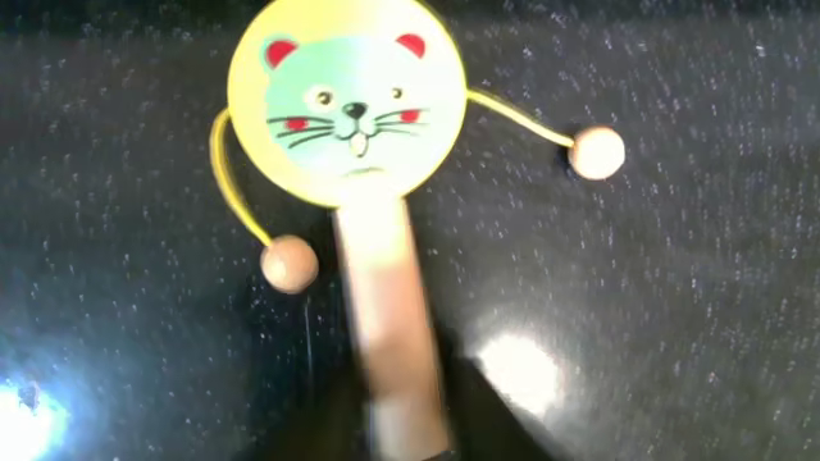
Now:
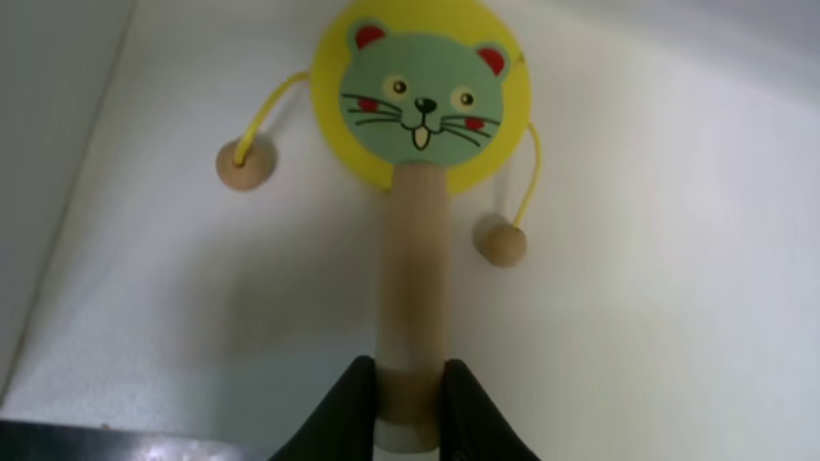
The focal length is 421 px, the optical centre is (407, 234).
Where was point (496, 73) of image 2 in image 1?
moved
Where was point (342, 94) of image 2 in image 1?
moved
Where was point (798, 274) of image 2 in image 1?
out of view
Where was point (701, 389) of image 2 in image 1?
out of view
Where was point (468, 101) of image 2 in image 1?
moved
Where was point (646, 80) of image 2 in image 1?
out of view
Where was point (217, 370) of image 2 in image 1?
out of view
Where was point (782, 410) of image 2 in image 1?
out of view
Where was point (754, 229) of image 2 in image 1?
out of view
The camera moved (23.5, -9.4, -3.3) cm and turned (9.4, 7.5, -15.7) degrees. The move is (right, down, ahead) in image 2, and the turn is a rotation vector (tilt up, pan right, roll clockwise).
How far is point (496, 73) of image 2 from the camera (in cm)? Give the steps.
Match in image 1: it moved, so can't triangulate
Depth by eye ≈ 10.5 cm
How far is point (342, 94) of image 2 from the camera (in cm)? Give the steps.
Match in image 1: it moved, so can't triangulate
Depth by eye ≈ 10.1 cm
